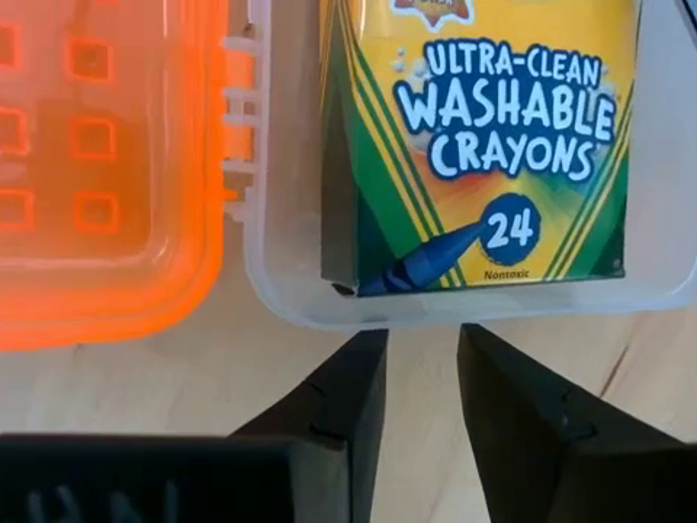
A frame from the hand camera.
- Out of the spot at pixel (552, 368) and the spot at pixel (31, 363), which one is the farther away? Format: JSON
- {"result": "spot at pixel (552, 368)"}
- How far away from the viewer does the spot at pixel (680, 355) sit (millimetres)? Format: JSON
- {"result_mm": 179}
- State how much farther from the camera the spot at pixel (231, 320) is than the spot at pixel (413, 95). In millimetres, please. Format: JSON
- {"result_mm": 41}
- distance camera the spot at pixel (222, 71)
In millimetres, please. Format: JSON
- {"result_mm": 115}
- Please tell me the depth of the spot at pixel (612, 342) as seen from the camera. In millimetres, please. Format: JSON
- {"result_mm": 167}
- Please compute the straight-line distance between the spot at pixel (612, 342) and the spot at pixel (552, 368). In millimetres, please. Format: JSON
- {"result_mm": 27}
